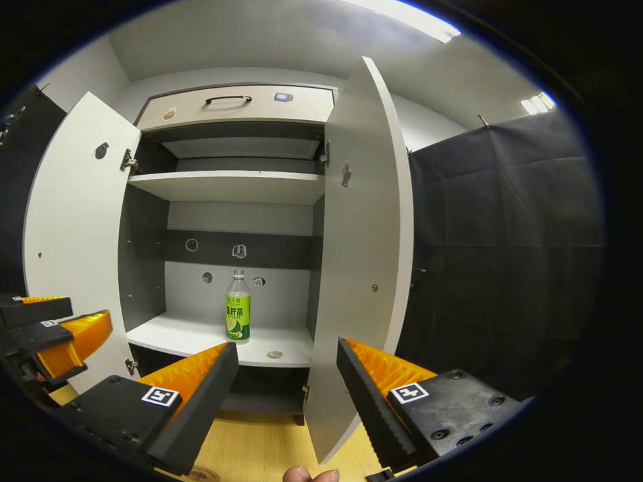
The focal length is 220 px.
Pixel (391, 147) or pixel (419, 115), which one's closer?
Pixel (391, 147) is closer.
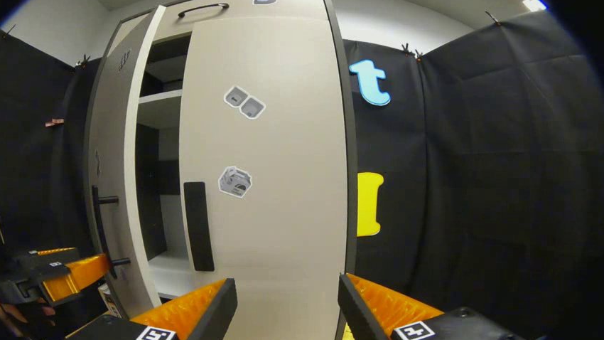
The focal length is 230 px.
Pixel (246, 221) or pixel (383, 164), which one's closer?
Pixel (246, 221) is closer.
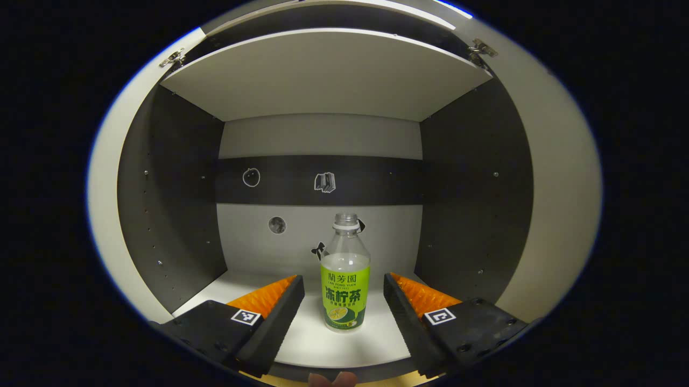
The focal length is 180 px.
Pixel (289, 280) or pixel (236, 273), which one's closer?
Pixel (289, 280) is closer.
